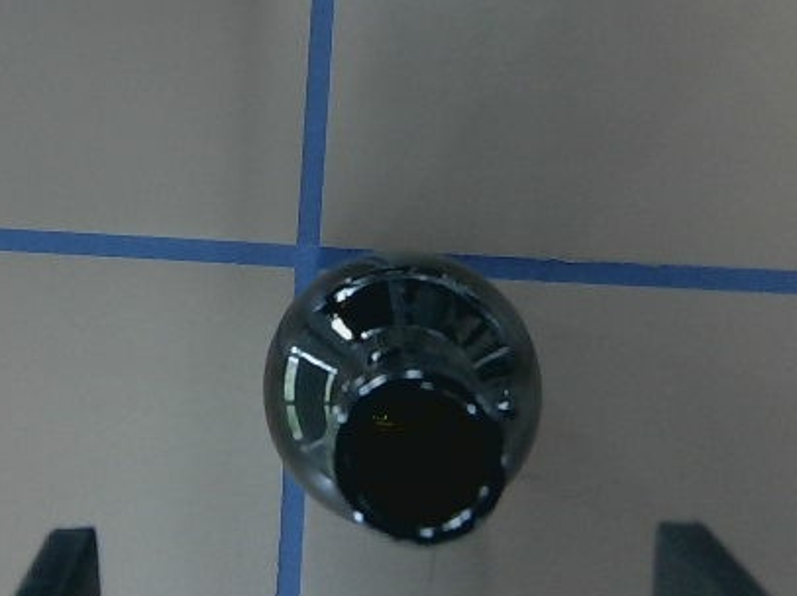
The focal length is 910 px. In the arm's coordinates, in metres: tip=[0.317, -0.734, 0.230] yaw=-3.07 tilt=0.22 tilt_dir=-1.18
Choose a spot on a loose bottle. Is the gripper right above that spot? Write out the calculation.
Loose bottle: at (415, 402)
Going straight down, the gripper lands at: (367, 411)
Error right in the image ≈ 0.007 m
Error up in the image ≈ 0.028 m
Image right, in the arm's axes = (cos(yaw), sin(yaw)) = (cos(-3.07), sin(-3.07)) = (-0.997, -0.072)
Image up, in the arm's axes = (-sin(yaw), cos(yaw)) = (0.072, -0.997)
Move = error right × image right + error up × image up = 0.007 × (-0.997, -0.072) + 0.028 × (0.072, -0.997) = (-0.005, -0.028) m
New position = tip + move = (0.317, -0.734) + (-0.005, -0.028) = (0.312, -0.762) m
Distance to move = √((-0.005)² + (-0.028)²) = 0.028 m
Lined up (within 0.02 m)? 0.028 ≥ 0.02, so no
